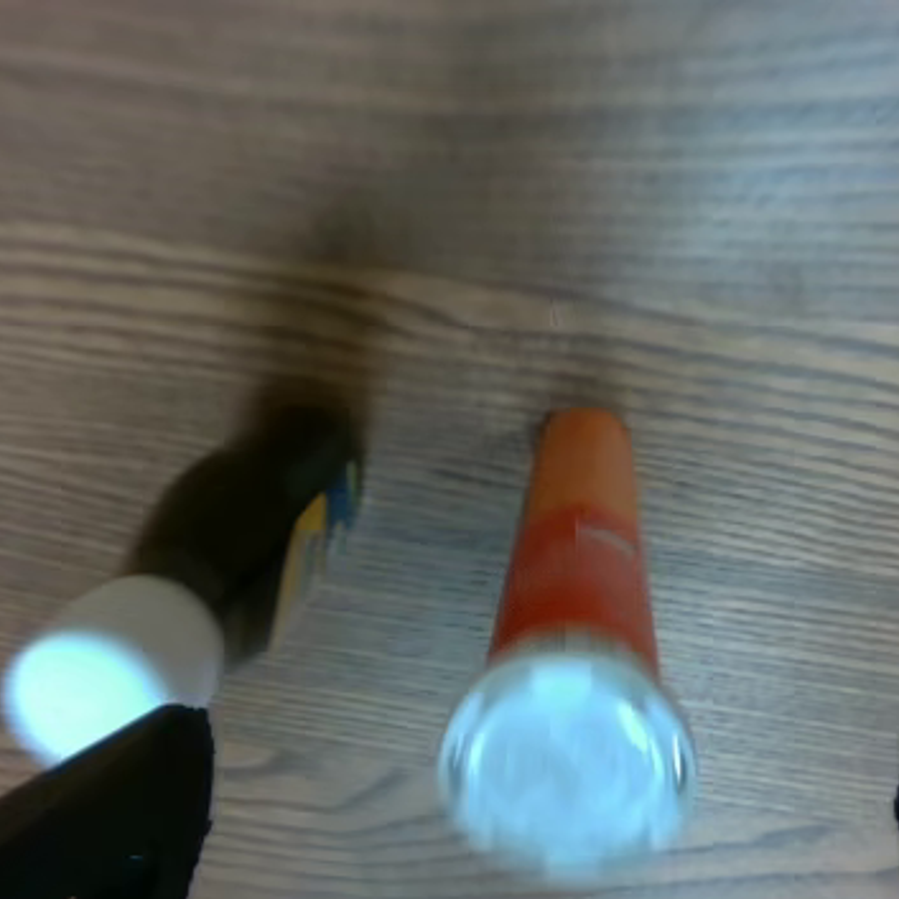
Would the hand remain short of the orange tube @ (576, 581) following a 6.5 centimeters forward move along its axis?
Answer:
no
